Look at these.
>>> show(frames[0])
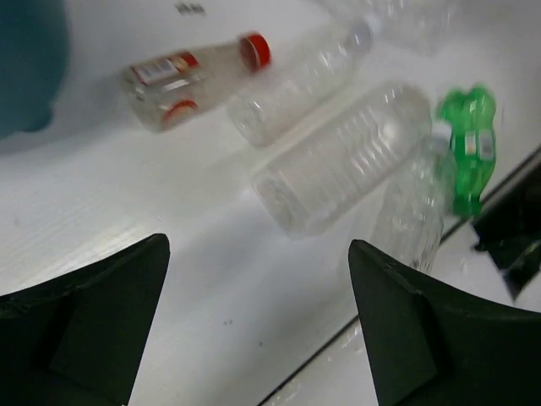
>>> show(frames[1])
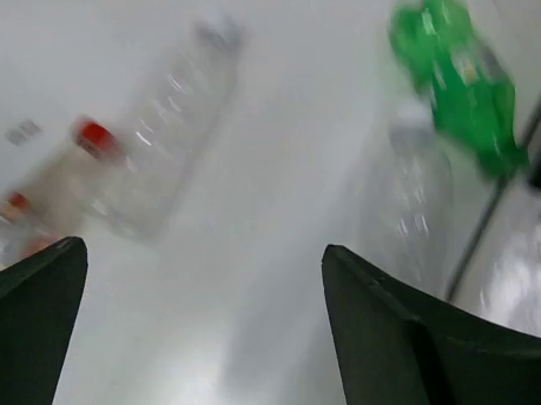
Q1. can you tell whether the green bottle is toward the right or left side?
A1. Right

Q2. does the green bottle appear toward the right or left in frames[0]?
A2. Right

